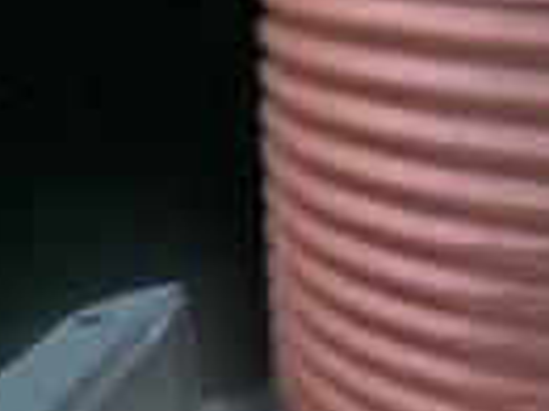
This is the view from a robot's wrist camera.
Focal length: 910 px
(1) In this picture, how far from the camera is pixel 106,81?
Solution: 50.1in
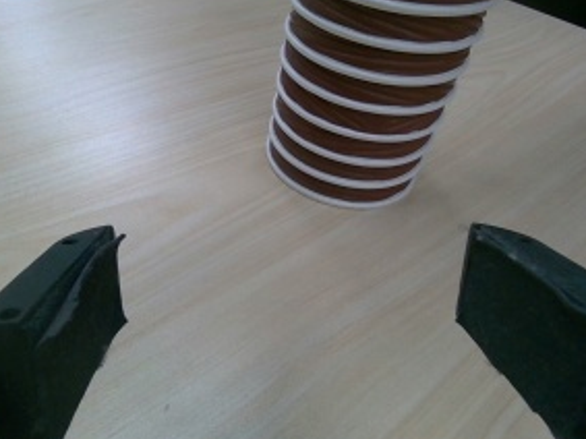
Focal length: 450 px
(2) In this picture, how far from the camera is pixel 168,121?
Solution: 10.8in
